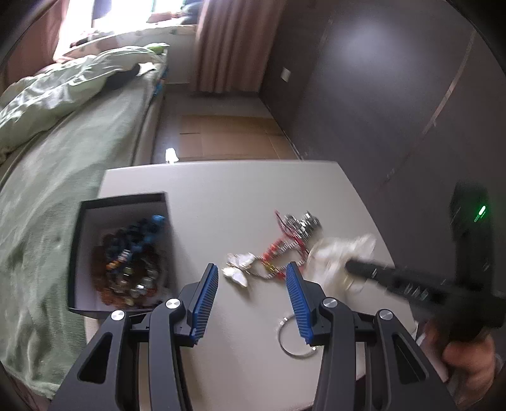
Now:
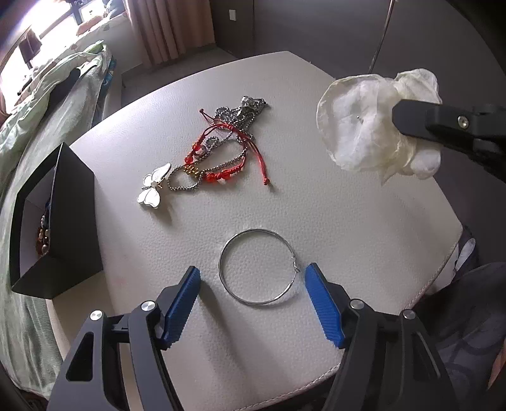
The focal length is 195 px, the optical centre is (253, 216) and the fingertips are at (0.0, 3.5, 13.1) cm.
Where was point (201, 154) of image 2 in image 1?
[276, 255]
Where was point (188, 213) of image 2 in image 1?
[262, 294]
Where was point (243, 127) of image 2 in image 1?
[304, 241]
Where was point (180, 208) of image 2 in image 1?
[256, 289]
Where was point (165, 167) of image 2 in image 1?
[249, 256]
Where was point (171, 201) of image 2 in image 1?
[251, 282]
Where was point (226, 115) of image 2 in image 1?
[293, 225]
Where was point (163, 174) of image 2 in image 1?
[249, 263]
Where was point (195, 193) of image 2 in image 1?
[268, 282]
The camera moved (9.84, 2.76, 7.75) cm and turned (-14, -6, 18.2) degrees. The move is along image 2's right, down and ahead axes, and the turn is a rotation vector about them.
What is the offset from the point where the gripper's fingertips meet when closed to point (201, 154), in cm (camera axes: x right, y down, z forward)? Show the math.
Same point in image 1: (276, 255)
Lens distortion: small
With the camera's turn undone = (276, 255) rotated by (14, 6, -18.2) degrees = (300, 195)
Disparity in x = 300 - 201 = 99 px
Pixels from centre = 300 - 253 = 47 px
Depth = (focal length * move right - pixels from centre * move ahead) / disparity = (195 * 9.84 - 47 * 7.75) / 99 = (1918.8 - 364.25) / 99 = 1554.55 / 99 = 15.7 cm
Right of the camera ~ -4.4 cm
Down from the camera ~ -5.3 cm
From the fingertips = (right, down, depth) - fingertips = (-4.4, -5.3, 15.7) - (0.0, 3.5, 13.1) = (-4.4, -8.8, 2.6) cm
Between the fingers? no
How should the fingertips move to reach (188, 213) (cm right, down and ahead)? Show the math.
Same point in image 1: (262, 294)
Lens distortion: small
With the camera's turn undone = (262, 294) rotated by (14, 6, -18.2) degrees = (297, 235)
Disparity in x = 297 - 188 = 109 px
Pixels from centre = 297 - 253 = 44 px
Depth = (focal length * move right - pixels from centre * move ahead) / disparity = (195 * 9.84 - 44 * 7.75) / 109 = (1918.8 - 341) / 109 = 1577.8 / 109 = 14.5 cm
Right of the camera ~ -5.0 cm
Down from the camera ~ -0.2 cm
From the fingertips = (right, down, depth) - fingertips = (-5.0, -0.2, 14.5) - (0.0, 3.5, 13.1) = (-5.0, -3.7, 1.4) cm
Between the fingers? no
